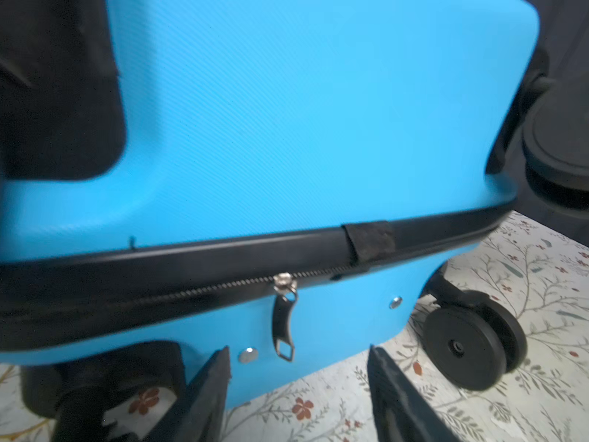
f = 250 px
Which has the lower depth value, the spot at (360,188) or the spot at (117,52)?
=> the spot at (117,52)
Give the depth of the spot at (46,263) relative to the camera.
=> 68 millimetres
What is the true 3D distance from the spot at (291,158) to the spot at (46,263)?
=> 76 millimetres
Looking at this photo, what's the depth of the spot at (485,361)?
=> 174 millimetres
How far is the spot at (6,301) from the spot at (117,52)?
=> 67 millimetres
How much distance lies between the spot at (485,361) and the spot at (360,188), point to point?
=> 167 millimetres
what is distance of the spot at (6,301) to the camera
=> 66 millimetres
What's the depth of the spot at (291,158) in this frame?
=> 86 millimetres
